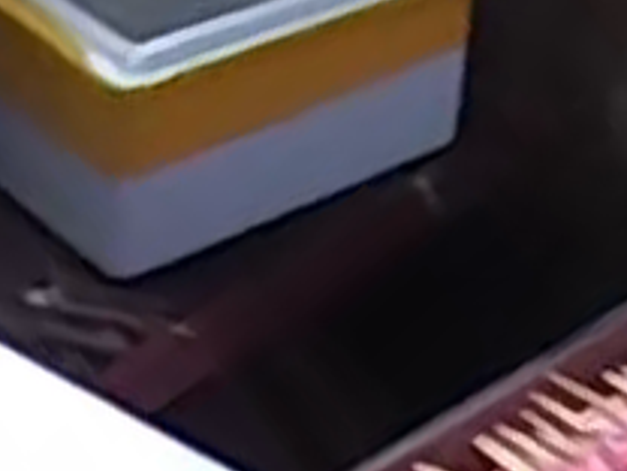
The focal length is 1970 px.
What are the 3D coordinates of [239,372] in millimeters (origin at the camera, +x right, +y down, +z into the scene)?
(-41, 78, 1148)

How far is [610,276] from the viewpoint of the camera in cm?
135.7

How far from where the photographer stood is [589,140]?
4.276 feet

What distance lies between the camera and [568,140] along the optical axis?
131.1 centimetres

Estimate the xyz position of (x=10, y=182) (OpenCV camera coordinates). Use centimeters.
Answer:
(-15.0, -2.7, 101.2)

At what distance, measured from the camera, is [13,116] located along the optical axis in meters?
0.99

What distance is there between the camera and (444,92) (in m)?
1.04

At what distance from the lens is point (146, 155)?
36.16 inches

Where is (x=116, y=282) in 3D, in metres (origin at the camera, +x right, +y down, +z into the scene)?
(-0.094, 0.022, 0.969)

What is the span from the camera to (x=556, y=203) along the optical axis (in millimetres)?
1349

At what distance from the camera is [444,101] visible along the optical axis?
1.04m

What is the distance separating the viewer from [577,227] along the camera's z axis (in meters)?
1.35
